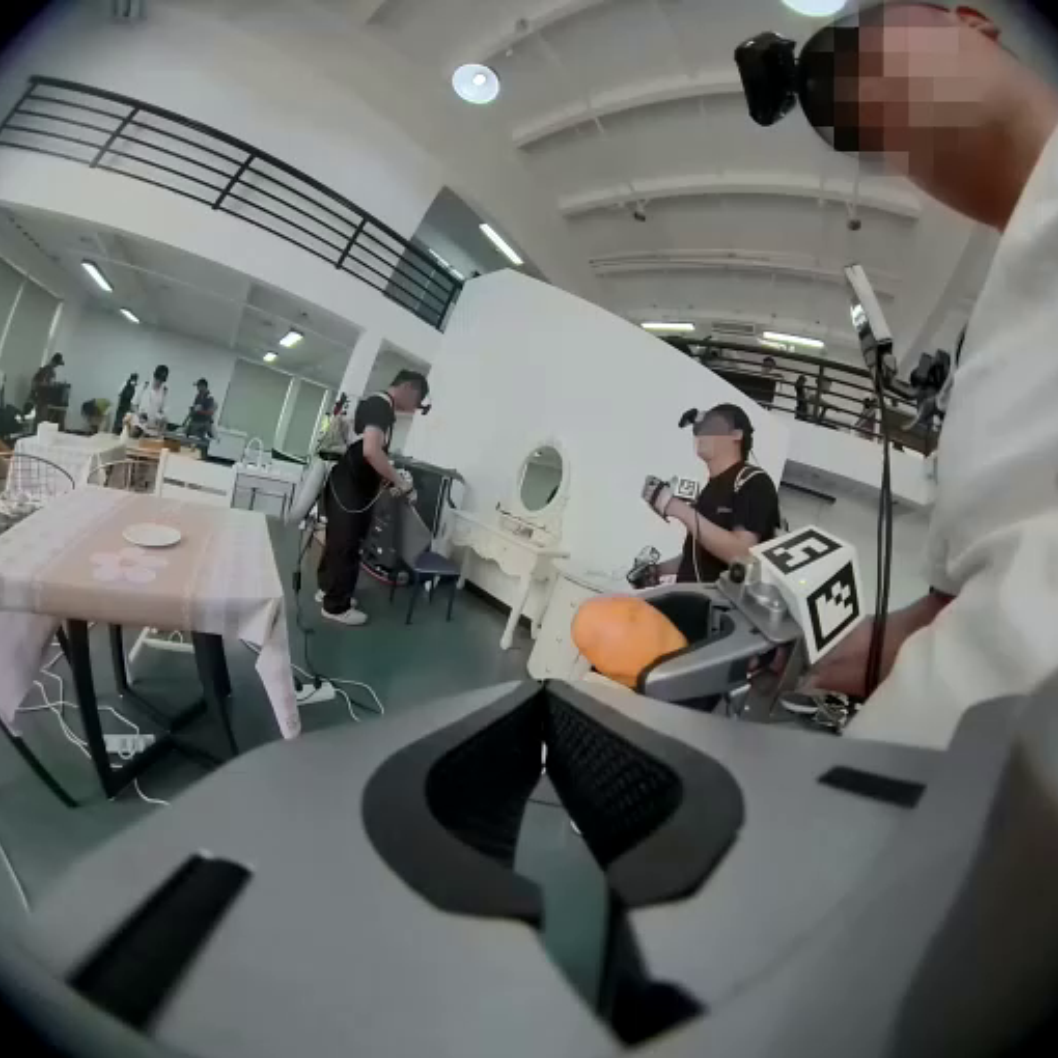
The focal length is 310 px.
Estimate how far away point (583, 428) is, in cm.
255.9
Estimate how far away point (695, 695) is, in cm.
17.5
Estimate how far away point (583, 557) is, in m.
2.434
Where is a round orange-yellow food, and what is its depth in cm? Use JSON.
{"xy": [621, 635], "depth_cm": 19.6}
